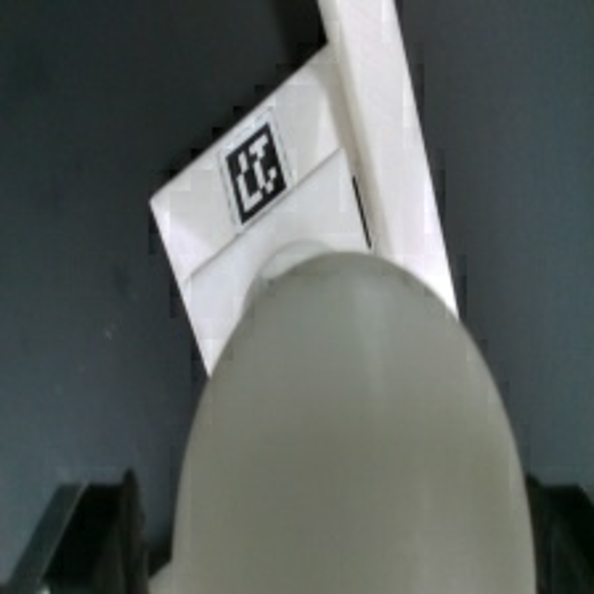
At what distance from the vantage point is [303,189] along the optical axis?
0.439ft

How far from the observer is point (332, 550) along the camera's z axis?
0.222 ft

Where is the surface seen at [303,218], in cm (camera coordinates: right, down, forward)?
(0.1, -1.3, 13.5)

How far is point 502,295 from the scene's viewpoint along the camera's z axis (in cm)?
21.6

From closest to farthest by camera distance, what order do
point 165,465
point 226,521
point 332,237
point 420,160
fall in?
point 226,521 < point 332,237 < point 420,160 < point 165,465

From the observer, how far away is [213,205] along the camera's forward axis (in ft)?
0.586

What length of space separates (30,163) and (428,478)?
0.586 ft

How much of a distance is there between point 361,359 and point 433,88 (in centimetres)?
14.6

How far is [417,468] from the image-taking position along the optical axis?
0.071 meters

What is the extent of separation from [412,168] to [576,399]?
140 millimetres

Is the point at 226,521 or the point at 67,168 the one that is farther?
the point at 67,168

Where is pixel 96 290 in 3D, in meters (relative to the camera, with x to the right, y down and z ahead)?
(-0.092, 0.000, 0.188)

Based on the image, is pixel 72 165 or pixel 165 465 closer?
pixel 72 165

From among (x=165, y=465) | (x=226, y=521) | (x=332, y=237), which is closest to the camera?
(x=226, y=521)

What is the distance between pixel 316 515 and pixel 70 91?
0.160 m

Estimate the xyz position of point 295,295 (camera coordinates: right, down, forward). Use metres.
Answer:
(-0.001, 0.000, 0.077)

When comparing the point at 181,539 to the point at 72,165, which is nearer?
the point at 181,539

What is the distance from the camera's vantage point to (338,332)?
0.241 feet

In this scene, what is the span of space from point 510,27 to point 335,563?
0.183 meters

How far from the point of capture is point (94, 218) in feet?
0.603

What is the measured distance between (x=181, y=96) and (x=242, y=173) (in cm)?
3.3

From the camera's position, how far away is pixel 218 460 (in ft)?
0.233

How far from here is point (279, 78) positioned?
0.607 feet
